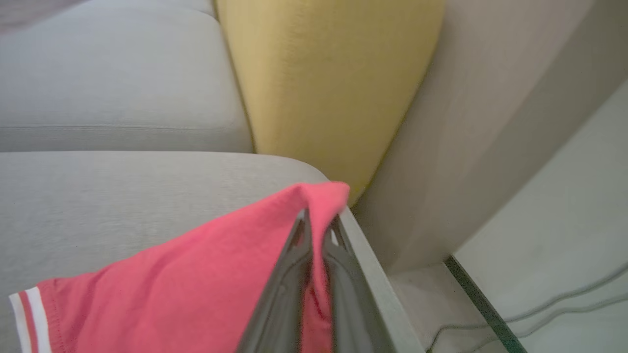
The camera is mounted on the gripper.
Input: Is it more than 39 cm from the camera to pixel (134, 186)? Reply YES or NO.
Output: NO.
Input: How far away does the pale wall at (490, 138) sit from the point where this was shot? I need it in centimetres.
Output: 38.5
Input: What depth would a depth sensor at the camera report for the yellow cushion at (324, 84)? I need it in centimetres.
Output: 41.8
